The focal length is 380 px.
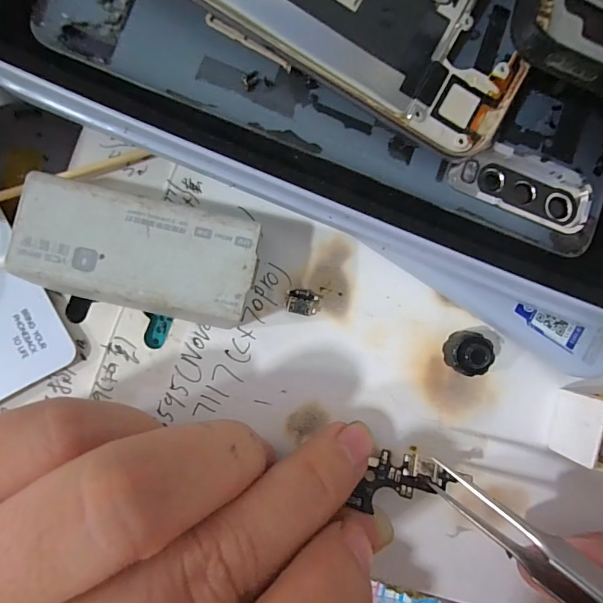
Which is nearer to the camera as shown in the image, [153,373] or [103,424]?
[103,424]

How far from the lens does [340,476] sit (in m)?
0.096

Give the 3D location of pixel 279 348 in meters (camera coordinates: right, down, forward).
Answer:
(-0.007, 0.014, 0.117)

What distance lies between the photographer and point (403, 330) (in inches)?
4.78

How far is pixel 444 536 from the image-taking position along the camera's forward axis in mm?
123

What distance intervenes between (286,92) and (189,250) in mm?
50

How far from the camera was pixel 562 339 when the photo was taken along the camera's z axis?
0.117m

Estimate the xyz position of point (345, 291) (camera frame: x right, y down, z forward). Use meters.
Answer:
(0.014, -0.003, 0.120)

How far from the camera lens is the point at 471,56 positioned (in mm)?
108

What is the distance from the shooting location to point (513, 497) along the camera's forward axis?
126 millimetres

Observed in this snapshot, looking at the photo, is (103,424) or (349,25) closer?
(103,424)

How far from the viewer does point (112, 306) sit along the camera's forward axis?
11.2cm

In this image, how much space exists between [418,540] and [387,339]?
66 millimetres

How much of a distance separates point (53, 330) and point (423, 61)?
4.94 inches

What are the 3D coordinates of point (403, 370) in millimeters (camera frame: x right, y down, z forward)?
(33, 22, 122)

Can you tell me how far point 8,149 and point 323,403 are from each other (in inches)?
4.77

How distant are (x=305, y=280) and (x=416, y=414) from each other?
5.6 centimetres

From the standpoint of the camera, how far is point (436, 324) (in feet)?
0.398

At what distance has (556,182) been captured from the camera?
0.110 meters

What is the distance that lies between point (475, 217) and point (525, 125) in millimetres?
32

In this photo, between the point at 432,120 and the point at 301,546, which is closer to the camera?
the point at 301,546
